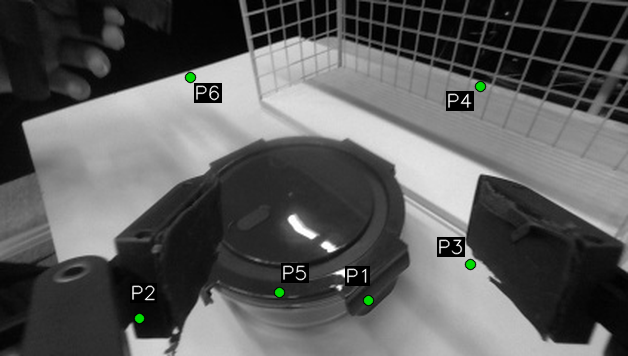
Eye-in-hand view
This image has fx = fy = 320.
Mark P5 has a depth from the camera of 16 cm.
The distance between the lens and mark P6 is 55 cm.
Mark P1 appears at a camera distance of 17 cm.
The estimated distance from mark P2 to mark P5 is 11 cm.
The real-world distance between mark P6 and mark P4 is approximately 45 cm.
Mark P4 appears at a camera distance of 44 cm.
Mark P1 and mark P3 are 12 cm apart.
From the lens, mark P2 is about 6 cm away.
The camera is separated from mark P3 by 25 cm.
